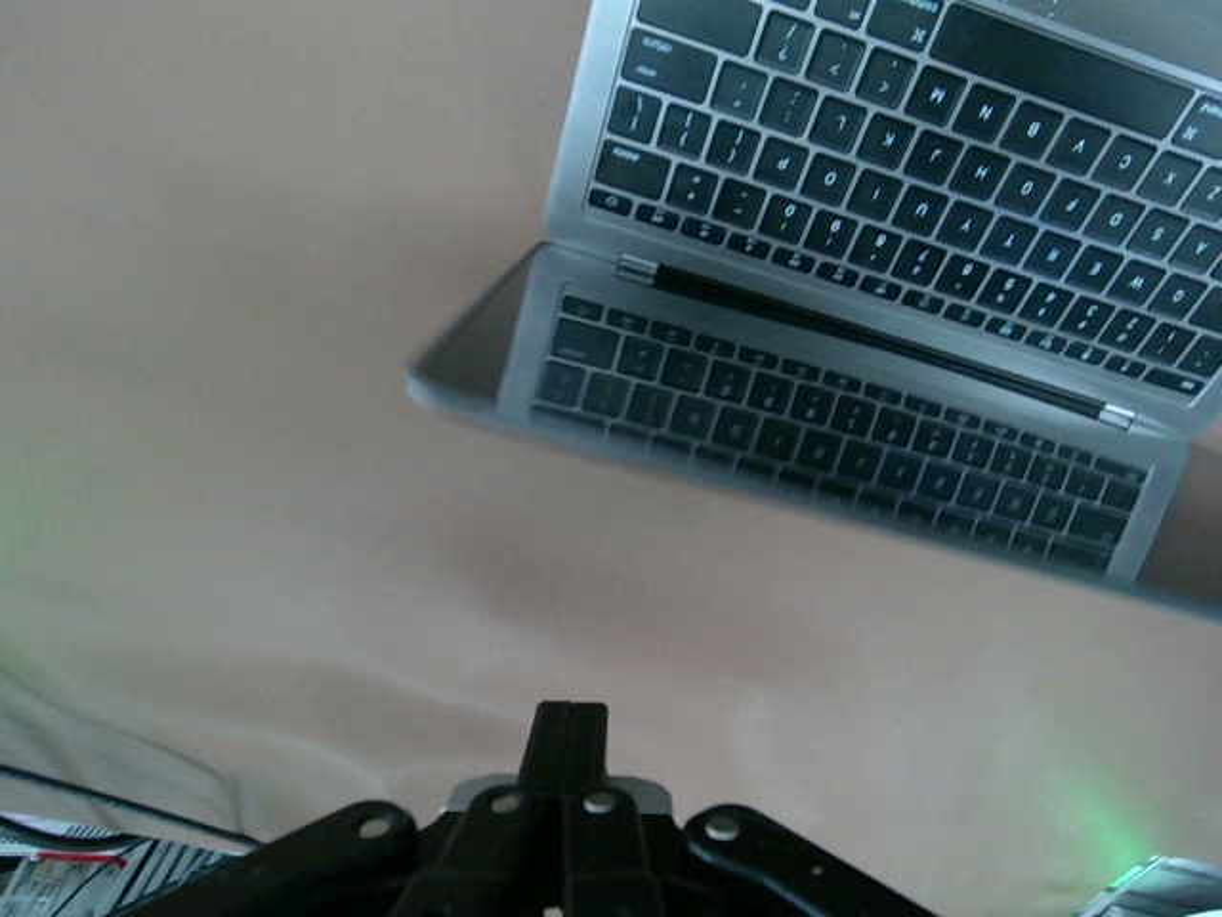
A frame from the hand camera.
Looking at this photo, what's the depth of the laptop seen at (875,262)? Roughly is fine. about 11 inches
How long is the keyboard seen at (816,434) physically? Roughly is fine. about 11 inches
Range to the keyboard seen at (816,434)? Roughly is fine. about 13 inches
